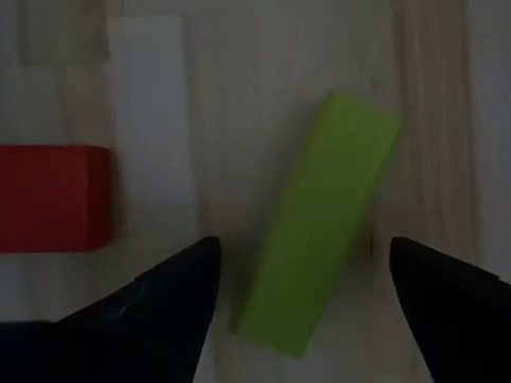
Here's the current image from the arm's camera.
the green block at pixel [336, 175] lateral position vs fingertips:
right by 0.7 centimetres
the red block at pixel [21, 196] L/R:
left
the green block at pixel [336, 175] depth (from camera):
9.5 centimetres
